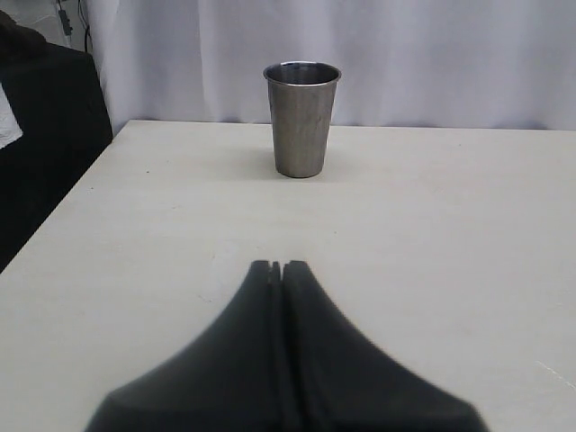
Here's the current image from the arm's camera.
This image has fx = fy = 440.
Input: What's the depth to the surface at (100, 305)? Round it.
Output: 15 inches
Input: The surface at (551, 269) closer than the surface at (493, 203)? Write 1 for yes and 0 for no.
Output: 1
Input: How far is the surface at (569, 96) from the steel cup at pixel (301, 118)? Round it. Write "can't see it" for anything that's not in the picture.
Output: 17 inches
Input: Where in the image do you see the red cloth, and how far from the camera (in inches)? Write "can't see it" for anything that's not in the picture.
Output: can't see it
